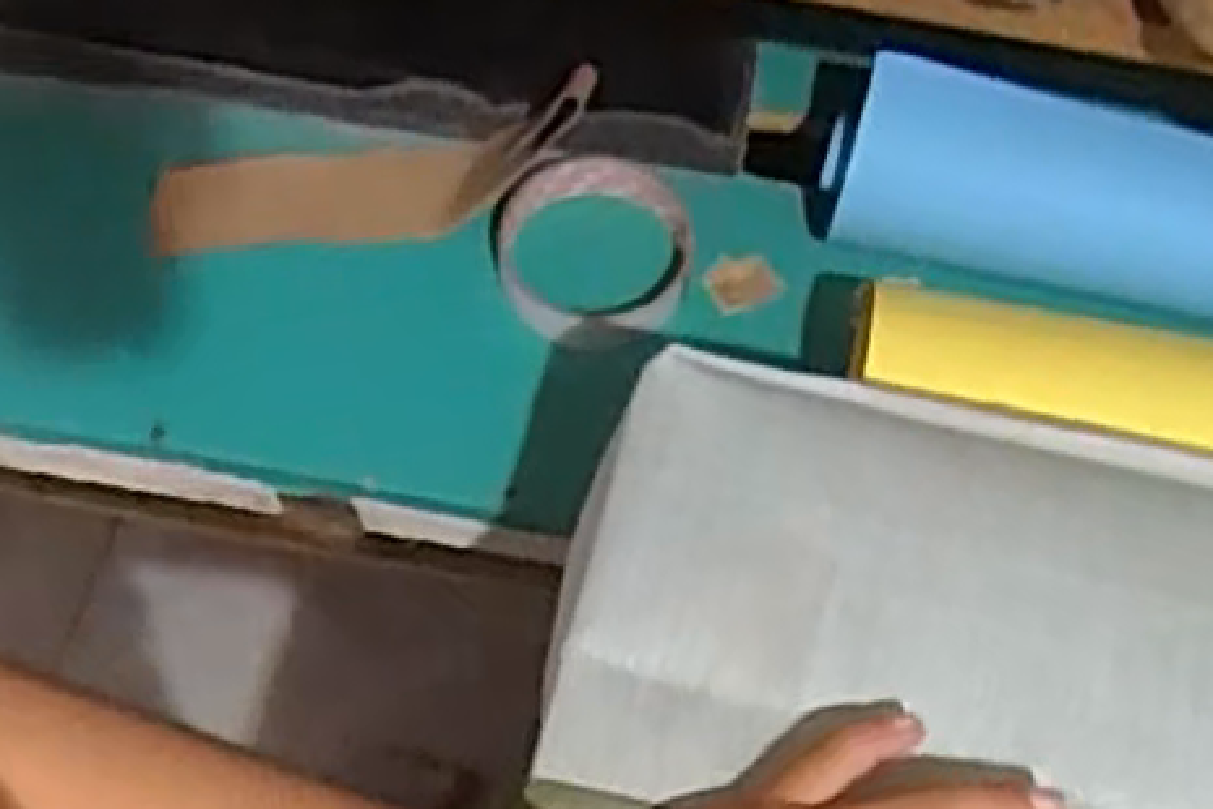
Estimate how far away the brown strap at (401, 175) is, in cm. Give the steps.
Endpoints: (149, 220), (585, 110)
Real size ≈ 19.5 cm
Size in pixels = √((585 − 149)² + (220 − 110)²) = 450 px
Focal length ≈ 1780 px
Depth = focal length × real size ÷ size in pixels = 1780 × 19.5 ÷ 450 = 77.1 cm
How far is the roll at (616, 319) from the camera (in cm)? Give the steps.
Endpoints: (491, 249), (694, 249)
Real size ≈ 8.6 cm
Size in pixels = 694 − 491 = 203 px
Depth = focal length × real size ÷ size in pixels = 1780 × 8.6 ÷ 203 = 75.4 cm
